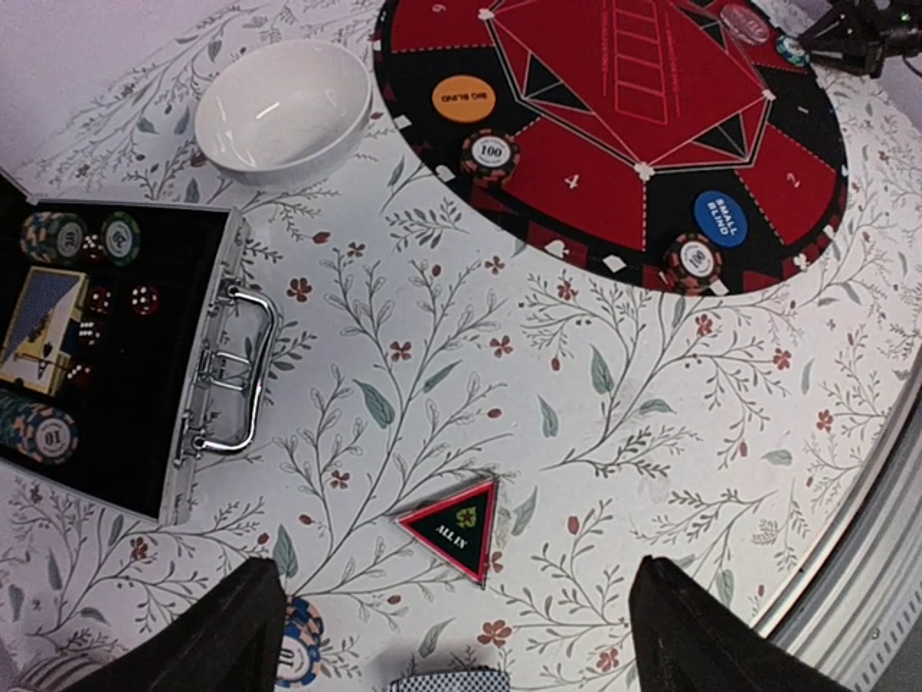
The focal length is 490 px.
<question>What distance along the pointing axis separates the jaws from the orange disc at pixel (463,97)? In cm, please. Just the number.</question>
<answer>33.4</answer>
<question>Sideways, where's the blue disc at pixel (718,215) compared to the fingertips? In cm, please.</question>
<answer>19.9 to the right</answer>
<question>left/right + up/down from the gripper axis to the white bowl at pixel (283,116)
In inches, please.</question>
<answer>5.0 to the left; 3.8 up</answer>
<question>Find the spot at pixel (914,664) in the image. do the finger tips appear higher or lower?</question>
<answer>higher</answer>
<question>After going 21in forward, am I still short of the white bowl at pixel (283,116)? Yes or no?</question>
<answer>no</answer>
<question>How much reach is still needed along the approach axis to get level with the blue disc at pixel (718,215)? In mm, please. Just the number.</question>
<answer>279</answer>
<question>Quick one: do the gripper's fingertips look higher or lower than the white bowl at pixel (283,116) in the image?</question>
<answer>lower</answer>
